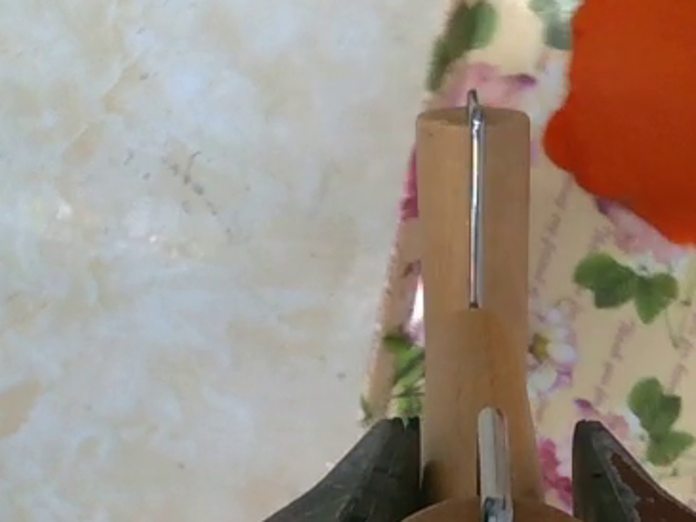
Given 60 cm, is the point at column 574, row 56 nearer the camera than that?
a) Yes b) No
a)
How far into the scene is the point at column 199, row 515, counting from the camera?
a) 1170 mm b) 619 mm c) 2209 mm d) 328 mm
d)
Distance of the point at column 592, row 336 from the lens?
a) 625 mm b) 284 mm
b)
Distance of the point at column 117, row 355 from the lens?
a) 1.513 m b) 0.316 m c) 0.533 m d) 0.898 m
b)
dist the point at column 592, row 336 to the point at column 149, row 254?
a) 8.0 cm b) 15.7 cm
b)
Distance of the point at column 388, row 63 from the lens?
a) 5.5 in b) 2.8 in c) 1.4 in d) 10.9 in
d)
